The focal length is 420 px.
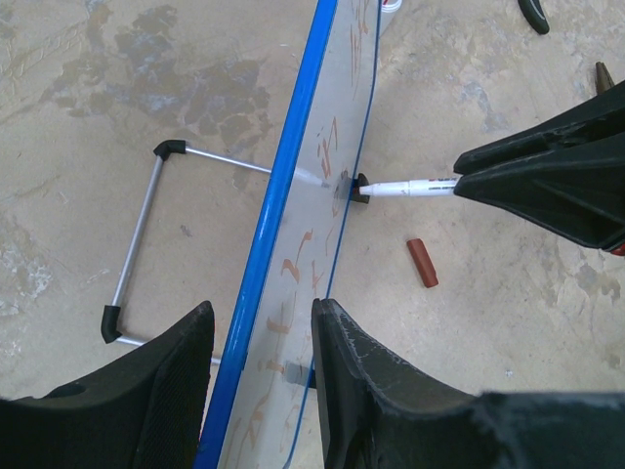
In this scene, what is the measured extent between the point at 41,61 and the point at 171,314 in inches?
8.74

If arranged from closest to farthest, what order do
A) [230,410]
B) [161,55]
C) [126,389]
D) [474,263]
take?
[126,389]
[230,410]
[161,55]
[474,263]

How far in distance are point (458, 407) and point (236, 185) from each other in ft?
1.012

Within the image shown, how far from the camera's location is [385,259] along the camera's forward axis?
350 mm

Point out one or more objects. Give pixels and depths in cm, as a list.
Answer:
- marker [408,185]: 24.0 cm

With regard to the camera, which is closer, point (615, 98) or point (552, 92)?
point (615, 98)

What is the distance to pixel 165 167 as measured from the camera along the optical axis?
322 millimetres

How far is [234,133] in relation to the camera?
34.1 cm

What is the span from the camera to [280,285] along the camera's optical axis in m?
0.134

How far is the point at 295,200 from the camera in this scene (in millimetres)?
131

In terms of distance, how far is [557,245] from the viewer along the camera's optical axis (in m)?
0.393

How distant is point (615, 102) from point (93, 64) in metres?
0.346

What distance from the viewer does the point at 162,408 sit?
0.245ft

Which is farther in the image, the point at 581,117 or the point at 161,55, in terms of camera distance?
the point at 161,55

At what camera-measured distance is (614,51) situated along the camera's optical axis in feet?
1.504

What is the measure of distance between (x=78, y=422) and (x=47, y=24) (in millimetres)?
382

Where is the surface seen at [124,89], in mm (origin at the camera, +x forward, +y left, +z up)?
(326, 150, 115)

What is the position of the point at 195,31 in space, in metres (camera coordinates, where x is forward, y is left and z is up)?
(0.350, 0.099, 0.171)
